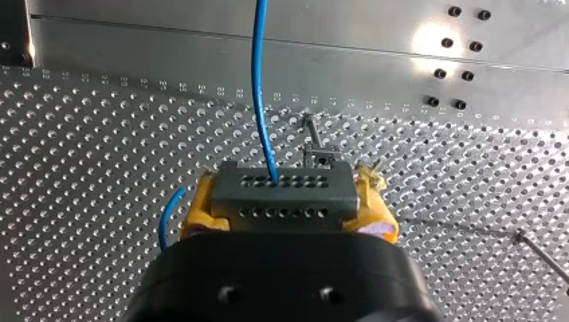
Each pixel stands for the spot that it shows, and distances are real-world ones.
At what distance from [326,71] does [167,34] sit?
0.546 ft

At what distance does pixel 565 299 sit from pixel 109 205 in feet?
1.980

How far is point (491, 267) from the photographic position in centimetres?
51.6

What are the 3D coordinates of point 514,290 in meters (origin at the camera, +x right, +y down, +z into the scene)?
(0.305, 0.164, 0.531)

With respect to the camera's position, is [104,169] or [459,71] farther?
[104,169]

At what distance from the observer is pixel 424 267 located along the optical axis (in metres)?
0.514

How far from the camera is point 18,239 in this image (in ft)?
1.610

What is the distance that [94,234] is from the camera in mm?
490

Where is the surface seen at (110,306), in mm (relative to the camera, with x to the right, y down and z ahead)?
(-227, 186, 532)

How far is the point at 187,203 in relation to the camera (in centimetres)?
47.5

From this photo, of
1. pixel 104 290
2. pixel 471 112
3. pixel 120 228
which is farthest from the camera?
pixel 104 290

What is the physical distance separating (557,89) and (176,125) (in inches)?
16.25

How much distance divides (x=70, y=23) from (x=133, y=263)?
0.286 metres

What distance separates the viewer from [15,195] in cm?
46.8

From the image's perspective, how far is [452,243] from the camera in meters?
0.502

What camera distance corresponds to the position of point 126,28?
0.402m

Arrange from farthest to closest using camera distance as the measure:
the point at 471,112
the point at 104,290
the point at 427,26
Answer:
1. the point at 104,290
2. the point at 471,112
3. the point at 427,26

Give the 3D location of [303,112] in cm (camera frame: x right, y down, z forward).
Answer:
(2.3, -5.9, 43.6)

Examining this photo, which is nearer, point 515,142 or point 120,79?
point 120,79

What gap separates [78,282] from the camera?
0.516 m

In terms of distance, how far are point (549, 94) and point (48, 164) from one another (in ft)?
1.824

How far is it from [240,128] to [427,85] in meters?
0.205

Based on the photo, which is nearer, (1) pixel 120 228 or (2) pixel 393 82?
(2) pixel 393 82
